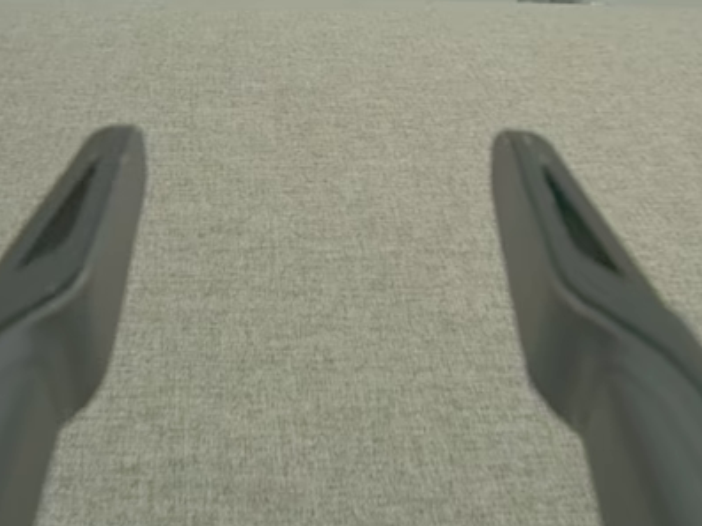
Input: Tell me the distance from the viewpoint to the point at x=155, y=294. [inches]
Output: 10.3 inches
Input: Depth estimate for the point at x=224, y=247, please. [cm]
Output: 27.9 centimeters
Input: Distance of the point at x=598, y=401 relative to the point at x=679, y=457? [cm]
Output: 1.0 centimeters
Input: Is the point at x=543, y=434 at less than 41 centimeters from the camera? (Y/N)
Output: Y
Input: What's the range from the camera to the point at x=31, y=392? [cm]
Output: 7.5 centimeters
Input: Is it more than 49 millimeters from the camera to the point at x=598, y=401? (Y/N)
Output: Y
